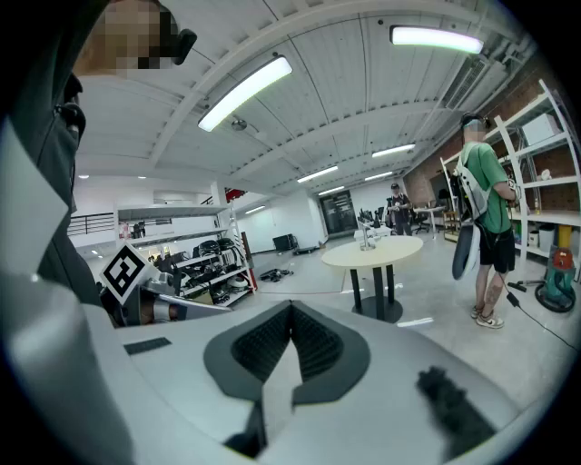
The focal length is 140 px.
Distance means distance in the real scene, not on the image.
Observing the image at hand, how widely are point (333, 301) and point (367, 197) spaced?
5583 mm

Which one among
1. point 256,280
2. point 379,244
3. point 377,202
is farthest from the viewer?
point 377,202

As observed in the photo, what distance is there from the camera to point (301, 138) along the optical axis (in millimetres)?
2421

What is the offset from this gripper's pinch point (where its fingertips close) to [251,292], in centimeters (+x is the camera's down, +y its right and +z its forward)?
(120.0, -89.4, 264.1)

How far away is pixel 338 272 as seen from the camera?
9.364 ft

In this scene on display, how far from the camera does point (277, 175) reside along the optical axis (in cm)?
426.4

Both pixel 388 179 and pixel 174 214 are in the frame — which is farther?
pixel 388 179

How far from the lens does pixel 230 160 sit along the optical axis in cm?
266.8

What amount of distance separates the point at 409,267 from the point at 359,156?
142.98 inches

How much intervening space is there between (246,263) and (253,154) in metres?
2.39

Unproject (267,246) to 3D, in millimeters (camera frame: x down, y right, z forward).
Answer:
(568, -1270, 6494)

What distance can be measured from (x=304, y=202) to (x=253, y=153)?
3.37 m

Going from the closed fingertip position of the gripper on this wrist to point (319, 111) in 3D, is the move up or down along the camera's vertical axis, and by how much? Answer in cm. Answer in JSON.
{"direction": "up", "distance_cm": 214.0}

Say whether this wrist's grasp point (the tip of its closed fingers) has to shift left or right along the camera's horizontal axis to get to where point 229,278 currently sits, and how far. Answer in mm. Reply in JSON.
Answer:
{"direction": "left", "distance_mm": 1336}

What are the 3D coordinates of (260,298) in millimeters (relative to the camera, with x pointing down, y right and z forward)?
(1210, -639, 2423)

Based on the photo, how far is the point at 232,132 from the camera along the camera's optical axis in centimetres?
186.5

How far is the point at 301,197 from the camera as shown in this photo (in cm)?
574.2

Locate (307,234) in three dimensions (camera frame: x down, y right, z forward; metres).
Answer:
(-0.003, 0.591, 5.865)

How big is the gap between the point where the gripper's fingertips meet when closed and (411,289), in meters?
2.16

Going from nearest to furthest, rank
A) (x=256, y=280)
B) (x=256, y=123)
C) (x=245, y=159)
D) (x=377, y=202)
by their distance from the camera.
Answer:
(x=256, y=123), (x=245, y=159), (x=256, y=280), (x=377, y=202)

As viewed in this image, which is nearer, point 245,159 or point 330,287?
point 330,287

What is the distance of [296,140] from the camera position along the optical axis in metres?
2.47

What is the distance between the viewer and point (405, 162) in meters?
4.65

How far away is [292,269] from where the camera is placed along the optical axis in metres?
3.93

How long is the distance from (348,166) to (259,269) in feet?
16.30

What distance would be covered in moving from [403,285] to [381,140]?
12.140 ft

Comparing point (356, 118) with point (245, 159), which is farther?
point (245, 159)
